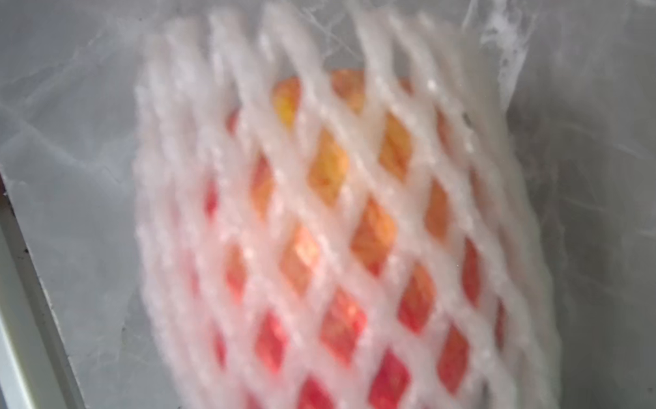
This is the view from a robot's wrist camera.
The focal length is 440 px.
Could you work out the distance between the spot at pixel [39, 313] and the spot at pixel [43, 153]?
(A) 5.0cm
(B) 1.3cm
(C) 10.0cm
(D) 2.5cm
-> A
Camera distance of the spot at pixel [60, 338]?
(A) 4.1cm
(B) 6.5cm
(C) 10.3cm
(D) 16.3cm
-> D
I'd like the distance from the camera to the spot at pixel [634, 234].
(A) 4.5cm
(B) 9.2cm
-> B
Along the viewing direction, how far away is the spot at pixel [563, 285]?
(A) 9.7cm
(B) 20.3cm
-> A
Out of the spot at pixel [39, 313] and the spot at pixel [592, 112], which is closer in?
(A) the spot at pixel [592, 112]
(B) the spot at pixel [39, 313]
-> A
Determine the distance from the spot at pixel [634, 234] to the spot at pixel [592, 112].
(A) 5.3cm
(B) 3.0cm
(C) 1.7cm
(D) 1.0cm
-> B
